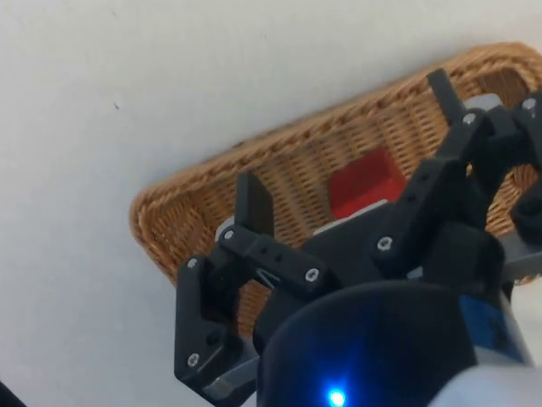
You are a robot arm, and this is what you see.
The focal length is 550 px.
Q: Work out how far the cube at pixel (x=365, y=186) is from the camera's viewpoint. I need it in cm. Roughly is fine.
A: 40 cm
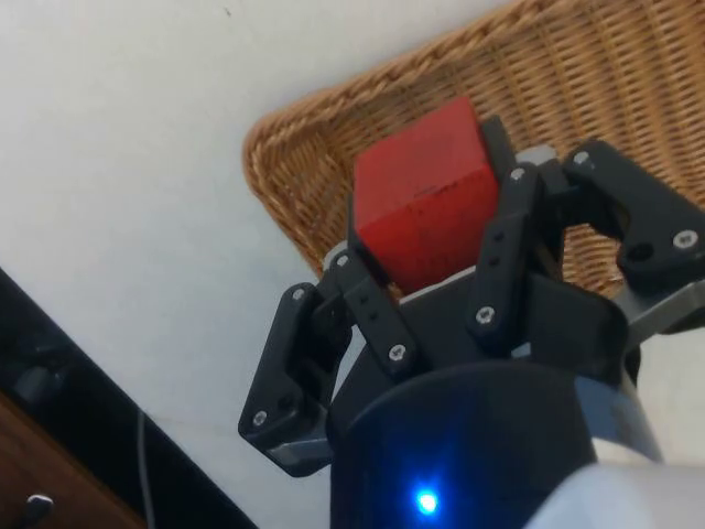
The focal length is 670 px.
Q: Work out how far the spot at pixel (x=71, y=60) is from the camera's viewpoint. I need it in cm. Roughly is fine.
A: 42 cm
